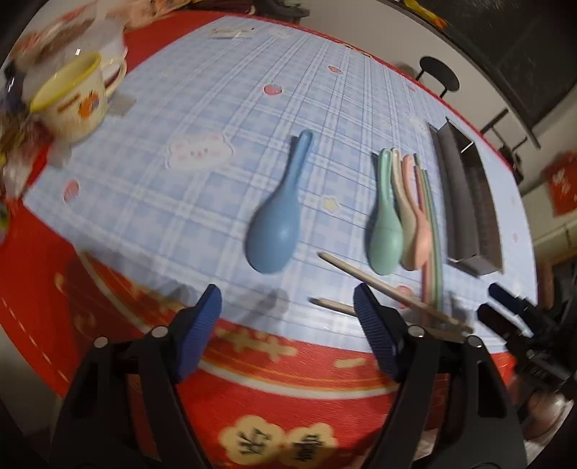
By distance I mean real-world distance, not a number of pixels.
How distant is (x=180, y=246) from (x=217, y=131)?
0.413 ft

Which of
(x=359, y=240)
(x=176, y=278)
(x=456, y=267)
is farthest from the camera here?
(x=456, y=267)

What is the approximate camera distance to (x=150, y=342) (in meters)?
0.064

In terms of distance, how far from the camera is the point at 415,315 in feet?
0.624

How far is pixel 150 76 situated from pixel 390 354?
15.56 inches

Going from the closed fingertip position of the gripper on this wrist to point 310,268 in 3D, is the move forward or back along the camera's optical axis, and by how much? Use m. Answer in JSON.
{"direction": "forward", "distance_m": 0.051}

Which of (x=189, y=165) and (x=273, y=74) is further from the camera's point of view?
(x=273, y=74)

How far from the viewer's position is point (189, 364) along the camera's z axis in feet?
0.225

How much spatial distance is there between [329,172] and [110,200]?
0.221 m

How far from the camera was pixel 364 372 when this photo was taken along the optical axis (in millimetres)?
160

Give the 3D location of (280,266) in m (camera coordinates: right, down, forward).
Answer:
(-0.007, 0.027, 0.171)

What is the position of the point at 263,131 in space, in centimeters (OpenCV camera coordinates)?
(-2.7, -10.7, 22.0)

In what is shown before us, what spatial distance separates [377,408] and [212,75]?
0.439m

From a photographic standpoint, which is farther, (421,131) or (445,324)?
(421,131)

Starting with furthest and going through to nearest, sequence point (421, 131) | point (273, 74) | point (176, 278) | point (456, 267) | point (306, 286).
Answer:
point (421, 131)
point (273, 74)
point (456, 267)
point (306, 286)
point (176, 278)

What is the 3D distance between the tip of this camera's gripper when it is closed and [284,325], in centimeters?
4.8

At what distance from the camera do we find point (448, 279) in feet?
0.713

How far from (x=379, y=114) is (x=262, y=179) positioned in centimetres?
23.4

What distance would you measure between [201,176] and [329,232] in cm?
12.6

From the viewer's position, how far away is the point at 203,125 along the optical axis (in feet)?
0.676

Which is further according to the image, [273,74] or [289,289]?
[273,74]

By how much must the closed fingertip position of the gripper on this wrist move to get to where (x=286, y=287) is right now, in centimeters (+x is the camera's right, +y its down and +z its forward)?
(-0.1, 0.9, 4.1)

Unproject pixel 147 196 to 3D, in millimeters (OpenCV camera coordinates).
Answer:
(-125, -31, 167)

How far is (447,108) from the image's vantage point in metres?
0.431

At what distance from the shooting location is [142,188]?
0.168 metres

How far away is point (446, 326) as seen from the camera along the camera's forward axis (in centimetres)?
19.3

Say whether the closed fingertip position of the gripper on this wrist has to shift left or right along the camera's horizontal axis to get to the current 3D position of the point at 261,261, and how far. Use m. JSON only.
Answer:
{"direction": "left", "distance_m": 0.020}
